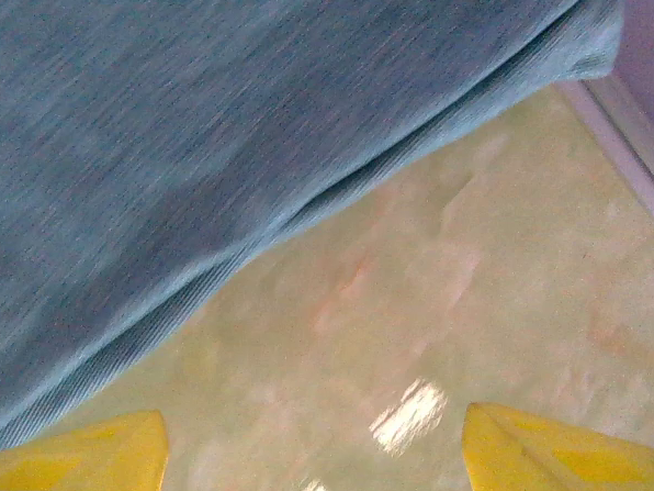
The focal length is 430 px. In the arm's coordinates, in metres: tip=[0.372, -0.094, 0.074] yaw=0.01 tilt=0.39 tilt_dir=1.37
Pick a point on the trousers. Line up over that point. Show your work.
Trousers: pixel (172, 160)
Going straight down, the gripper lands at: (299, 350)
Error right in the picture: about -0.041 m
Error up in the picture: about 0.068 m
Picture right, in the arm's axes = (cos(yaw), sin(yaw)) = (cos(0.01), sin(0.01)) = (1.000, 0.010)
Picture up, in the arm's axes = (-sin(yaw), cos(yaw)) = (-0.010, 1.000)
Move = error right * picture right + error up * picture up = -0.041 * (1.000, 0.010) + 0.068 * (-0.010, 1.000) = (-0.042, 0.068) m
Goal = tip + move = (0.372, -0.094) + (-0.042, 0.068) = (0.330, -0.026) m
Length of the move = sqrt((-0.042)^2 + 0.068^2) = 0.080 m
Already lined up (within 0.02 m)? 0.080 >= 0.02, so no
